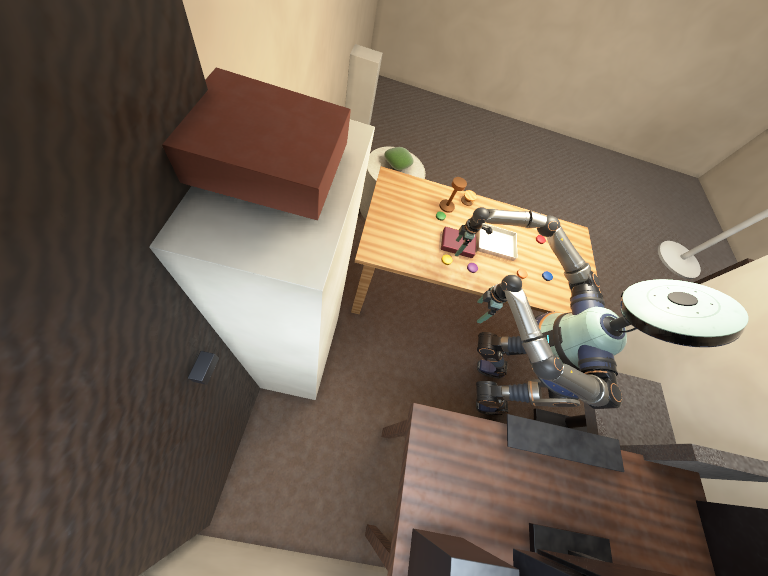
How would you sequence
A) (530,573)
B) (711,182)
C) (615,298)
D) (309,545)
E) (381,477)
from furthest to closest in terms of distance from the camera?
(711,182)
(615,298)
(381,477)
(309,545)
(530,573)

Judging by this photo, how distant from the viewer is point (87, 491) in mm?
588

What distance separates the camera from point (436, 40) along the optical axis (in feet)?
10.585

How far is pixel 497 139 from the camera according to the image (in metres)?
3.491

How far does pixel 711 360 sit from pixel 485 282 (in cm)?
141.7

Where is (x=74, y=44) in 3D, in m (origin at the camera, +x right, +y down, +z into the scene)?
(-0.364, -0.286, 0.367)

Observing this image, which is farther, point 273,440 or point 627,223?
point 627,223

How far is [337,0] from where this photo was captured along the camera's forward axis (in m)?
1.716

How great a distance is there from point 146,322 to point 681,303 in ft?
4.546

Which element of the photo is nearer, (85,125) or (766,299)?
(85,125)

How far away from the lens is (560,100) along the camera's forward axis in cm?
350.1

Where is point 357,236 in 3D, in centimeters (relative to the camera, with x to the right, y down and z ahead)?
(-21.1, -41.0, 248.6)

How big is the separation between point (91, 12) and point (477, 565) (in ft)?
4.030

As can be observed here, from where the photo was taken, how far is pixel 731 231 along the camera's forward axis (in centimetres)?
272.8

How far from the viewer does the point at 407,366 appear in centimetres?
207.7

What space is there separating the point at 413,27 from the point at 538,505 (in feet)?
13.131

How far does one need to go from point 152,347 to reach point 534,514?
4.443 ft

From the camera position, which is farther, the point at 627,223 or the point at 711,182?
the point at 711,182

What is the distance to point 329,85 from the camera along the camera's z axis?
202.6 cm

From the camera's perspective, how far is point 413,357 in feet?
6.937

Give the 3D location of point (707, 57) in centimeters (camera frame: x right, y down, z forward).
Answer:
(307.1, -218.8, 296.3)

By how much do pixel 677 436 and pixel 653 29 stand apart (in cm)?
348.3

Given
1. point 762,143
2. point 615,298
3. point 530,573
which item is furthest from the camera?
point 762,143
